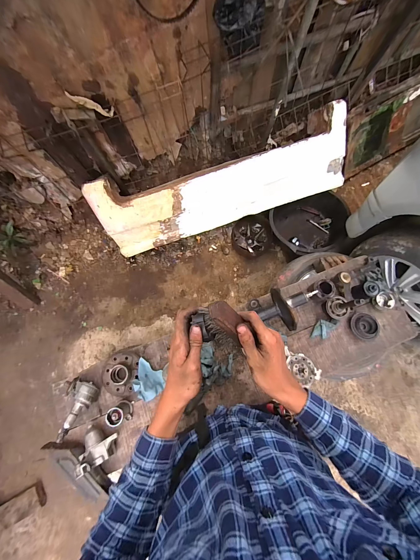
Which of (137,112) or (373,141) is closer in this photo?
(137,112)

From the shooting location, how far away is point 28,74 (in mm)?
749

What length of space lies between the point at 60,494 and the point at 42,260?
117.4cm

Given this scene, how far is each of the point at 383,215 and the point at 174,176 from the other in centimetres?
111.3

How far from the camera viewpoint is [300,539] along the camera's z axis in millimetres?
211

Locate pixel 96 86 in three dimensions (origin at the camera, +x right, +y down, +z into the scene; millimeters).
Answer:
(-400, -682, 844)

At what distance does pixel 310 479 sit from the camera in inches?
11.58

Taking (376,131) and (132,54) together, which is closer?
(132,54)

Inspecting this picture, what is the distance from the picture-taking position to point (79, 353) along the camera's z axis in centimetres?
130.3

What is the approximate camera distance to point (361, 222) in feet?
3.815

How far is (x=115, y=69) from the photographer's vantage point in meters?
0.812

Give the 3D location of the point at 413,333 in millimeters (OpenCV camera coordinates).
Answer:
(749, 197, 880)

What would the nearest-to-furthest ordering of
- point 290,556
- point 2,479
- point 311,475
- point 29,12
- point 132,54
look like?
point 290,556
point 311,475
point 29,12
point 132,54
point 2,479

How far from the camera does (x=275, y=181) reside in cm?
131.2

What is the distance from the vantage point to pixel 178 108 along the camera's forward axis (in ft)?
3.551

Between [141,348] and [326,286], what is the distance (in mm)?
708

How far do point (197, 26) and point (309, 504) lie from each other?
1.257 meters

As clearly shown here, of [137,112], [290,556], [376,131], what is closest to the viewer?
[290,556]

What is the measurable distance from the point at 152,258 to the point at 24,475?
1216 millimetres

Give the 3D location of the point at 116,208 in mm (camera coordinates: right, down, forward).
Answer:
(-453, -346, 1153)

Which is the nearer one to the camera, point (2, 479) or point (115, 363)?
point (115, 363)

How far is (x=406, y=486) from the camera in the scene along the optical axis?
0.308m

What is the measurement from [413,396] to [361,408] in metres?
0.279
